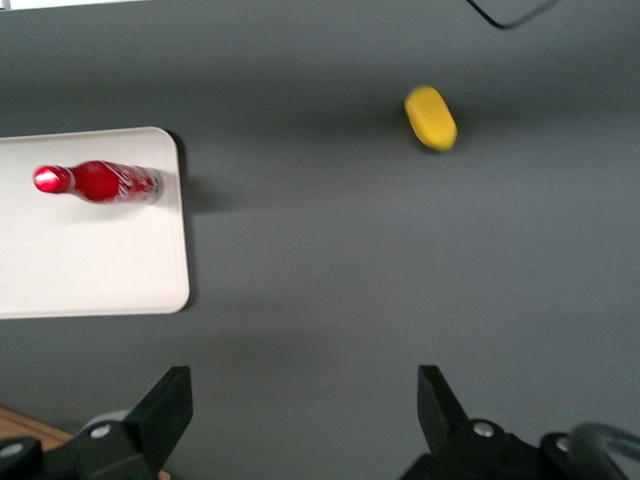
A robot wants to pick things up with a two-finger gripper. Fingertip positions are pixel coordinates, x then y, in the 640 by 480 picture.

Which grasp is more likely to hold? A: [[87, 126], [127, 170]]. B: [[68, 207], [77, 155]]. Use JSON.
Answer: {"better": "B", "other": "misses"}

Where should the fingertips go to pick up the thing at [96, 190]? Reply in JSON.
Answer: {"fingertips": [[75, 205], [76, 157]]}

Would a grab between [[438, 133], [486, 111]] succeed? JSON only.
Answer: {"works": false, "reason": "finger_hits_object"}

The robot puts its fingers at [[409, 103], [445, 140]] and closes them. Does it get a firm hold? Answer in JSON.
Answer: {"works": false, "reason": "too_narrow"}

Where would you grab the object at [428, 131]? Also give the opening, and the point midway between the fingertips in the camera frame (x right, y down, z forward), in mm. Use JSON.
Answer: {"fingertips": [[400, 133], [455, 109]], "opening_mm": 77, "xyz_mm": [136, -157, 509]}

